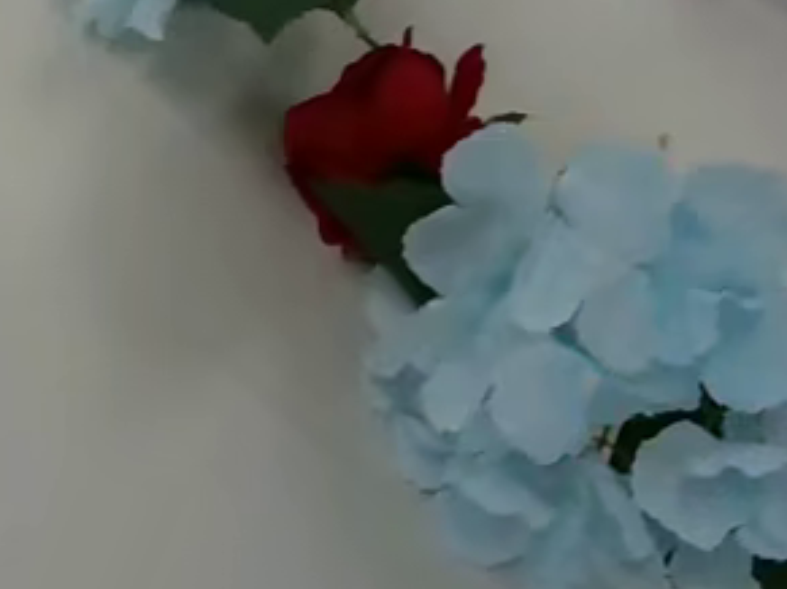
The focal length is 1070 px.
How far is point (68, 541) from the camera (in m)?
0.30
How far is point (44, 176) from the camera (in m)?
0.37
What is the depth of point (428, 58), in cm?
39.1
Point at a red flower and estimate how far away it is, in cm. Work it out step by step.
Pixel: (393, 112)
Endpoints: (341, 78), (433, 177)
Apparent size = √((433 − 341)² + (177 − 78)²) = 135 px
Actual size ≈ 4.9 cm
Distance from the camera = focal length × actual size ÷ apparent size = 1070 × 4.9 ÷ 135 = 38.8 cm
